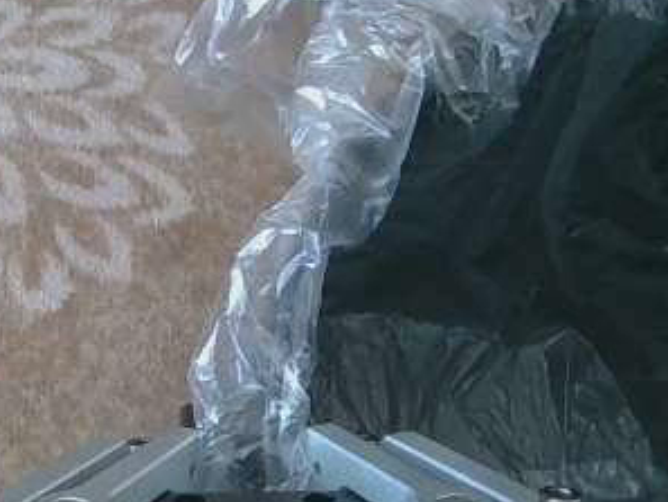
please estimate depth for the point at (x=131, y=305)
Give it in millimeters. About 490 mm.
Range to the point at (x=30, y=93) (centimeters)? Estimated at 53.4 cm.
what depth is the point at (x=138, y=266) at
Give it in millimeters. It's 502 mm away.
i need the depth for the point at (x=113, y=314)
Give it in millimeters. Depth: 484 mm.
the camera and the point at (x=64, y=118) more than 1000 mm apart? no
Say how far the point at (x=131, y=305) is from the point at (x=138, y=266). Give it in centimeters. That's roughly 2.5 cm.
